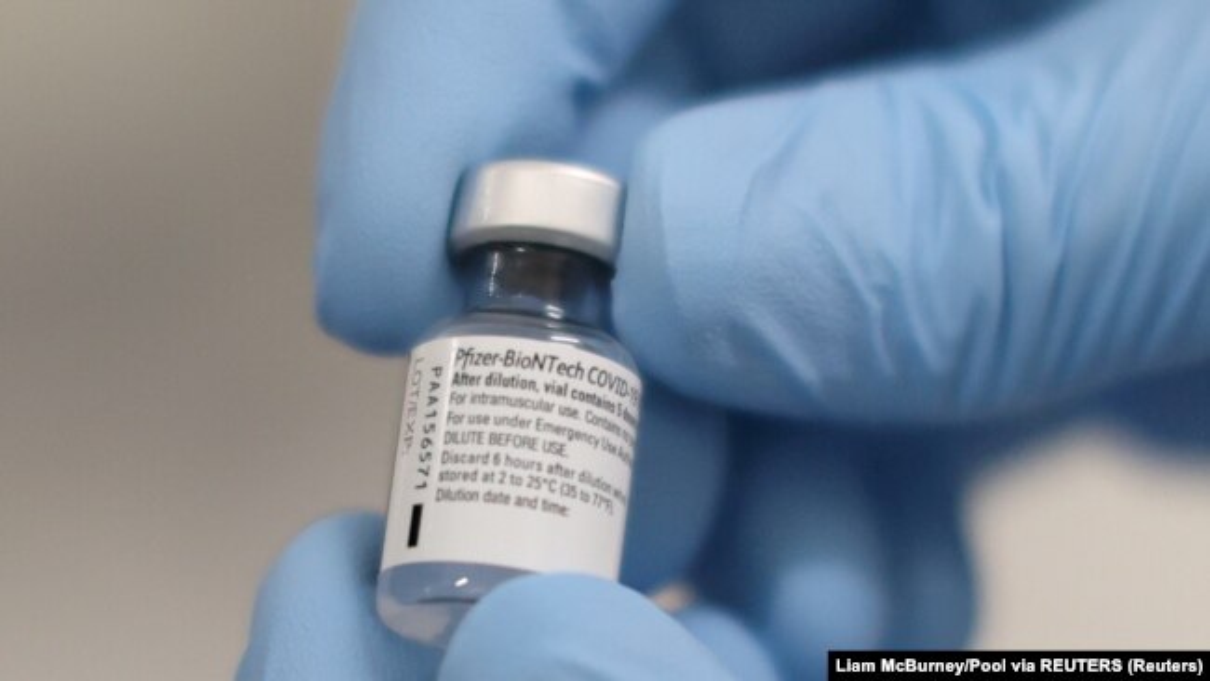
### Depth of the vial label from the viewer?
About 15.1 cm.

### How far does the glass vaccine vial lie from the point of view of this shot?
15.2 cm from the camera.

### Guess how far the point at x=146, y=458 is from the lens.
Roughly 21.9 cm from the viewpoint.

